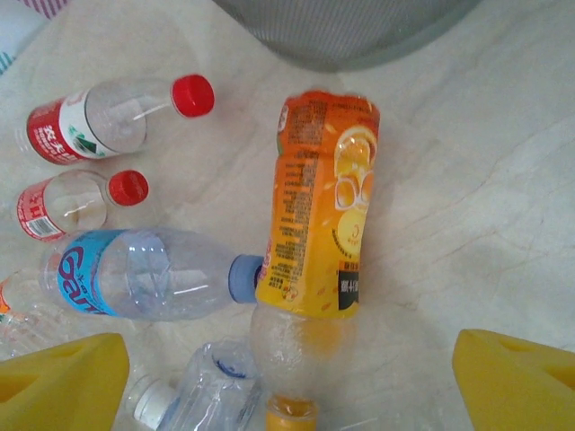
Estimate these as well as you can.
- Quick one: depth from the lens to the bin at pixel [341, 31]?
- about 20.4 cm
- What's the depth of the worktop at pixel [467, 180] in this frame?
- about 21.1 cm
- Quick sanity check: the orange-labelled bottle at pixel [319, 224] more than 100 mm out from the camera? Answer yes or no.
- yes
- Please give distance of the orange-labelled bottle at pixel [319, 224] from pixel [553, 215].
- about 12.7 cm
